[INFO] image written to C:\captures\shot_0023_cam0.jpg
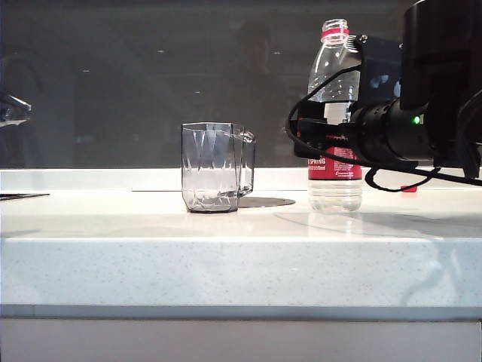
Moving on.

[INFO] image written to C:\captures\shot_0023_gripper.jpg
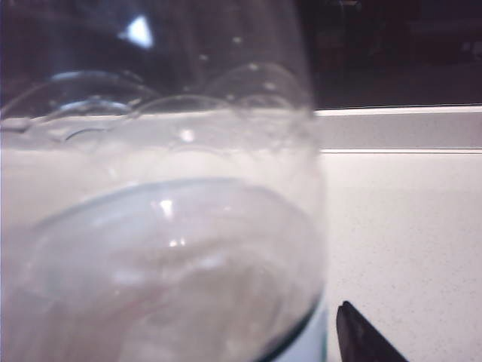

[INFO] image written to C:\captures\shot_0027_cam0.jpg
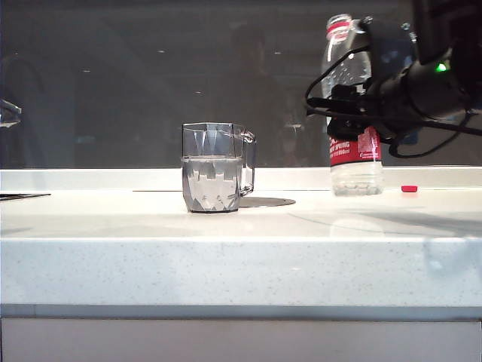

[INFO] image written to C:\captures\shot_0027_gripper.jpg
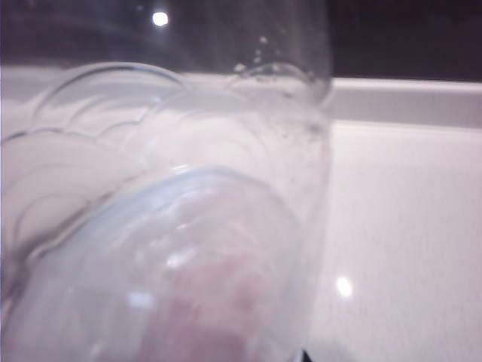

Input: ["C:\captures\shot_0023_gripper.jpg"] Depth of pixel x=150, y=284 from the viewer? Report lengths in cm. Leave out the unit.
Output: 34.4
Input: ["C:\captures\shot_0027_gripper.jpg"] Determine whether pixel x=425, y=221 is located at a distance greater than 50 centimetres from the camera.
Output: Nope
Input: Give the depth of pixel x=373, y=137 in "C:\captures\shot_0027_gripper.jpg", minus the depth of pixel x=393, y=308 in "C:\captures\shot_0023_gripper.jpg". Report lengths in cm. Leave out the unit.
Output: 22.8
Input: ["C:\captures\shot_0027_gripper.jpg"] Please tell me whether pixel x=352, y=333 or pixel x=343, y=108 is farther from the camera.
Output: pixel x=343, y=108
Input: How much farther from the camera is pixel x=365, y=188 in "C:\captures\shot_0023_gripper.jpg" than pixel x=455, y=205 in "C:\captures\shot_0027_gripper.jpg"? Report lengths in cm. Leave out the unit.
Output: 5.8
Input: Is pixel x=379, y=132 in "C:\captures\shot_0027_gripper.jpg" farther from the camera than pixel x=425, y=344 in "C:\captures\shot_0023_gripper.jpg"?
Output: Yep
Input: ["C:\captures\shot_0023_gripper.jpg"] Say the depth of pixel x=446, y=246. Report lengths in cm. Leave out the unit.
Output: 27.1
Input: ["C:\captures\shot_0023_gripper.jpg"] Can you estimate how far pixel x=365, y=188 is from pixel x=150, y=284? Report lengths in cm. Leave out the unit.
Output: 24.7
